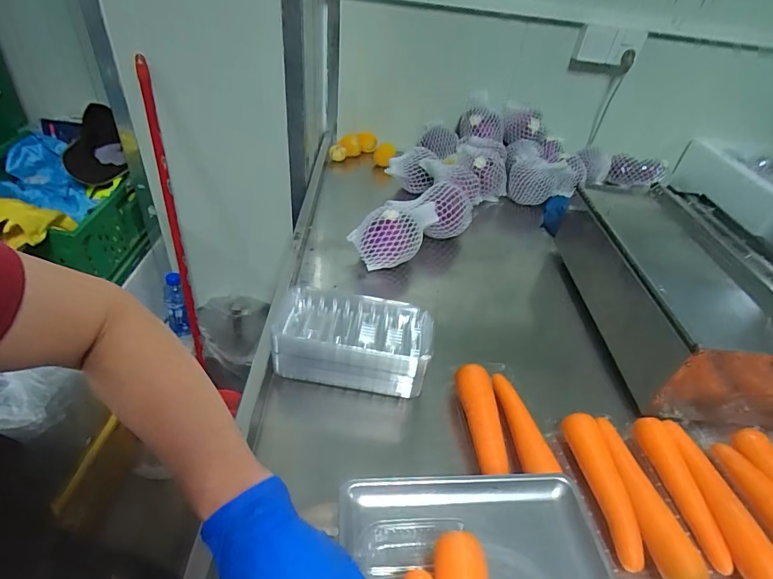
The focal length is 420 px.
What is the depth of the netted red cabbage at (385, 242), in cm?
87.2
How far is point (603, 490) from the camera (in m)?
0.515
